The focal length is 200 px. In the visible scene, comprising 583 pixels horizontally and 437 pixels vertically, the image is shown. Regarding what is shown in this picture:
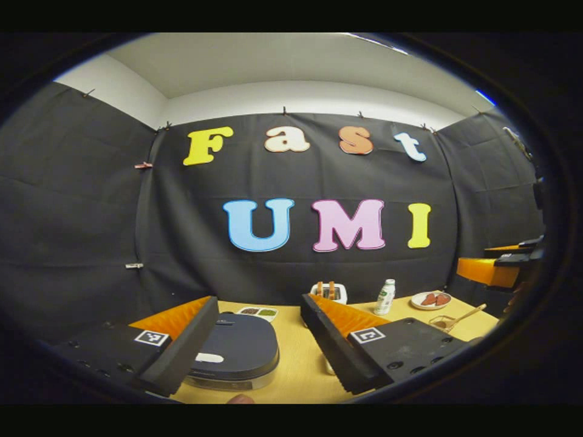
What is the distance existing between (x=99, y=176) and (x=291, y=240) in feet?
3.463

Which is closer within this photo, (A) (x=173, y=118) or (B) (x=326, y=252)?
(B) (x=326, y=252)

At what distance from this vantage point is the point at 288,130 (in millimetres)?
997

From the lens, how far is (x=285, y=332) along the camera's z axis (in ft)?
1.914

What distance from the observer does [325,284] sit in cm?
70.2

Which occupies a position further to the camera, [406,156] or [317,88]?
[317,88]

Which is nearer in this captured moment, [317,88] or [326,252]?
[326,252]

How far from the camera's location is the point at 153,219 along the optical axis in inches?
34.48

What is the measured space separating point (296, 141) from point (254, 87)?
706 mm

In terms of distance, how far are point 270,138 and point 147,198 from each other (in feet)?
2.636

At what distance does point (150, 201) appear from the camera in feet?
2.877

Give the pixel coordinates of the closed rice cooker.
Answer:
[235,355]

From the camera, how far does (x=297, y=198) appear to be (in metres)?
0.954

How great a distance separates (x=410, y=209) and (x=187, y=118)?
1583 millimetres

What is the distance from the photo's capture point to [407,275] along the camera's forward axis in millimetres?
842

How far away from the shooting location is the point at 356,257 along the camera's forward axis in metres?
0.904

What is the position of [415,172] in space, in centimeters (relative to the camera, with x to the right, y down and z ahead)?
(69.9, -28.1, 88.2)

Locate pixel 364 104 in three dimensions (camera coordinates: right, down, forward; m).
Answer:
(0.547, -0.879, 1.056)
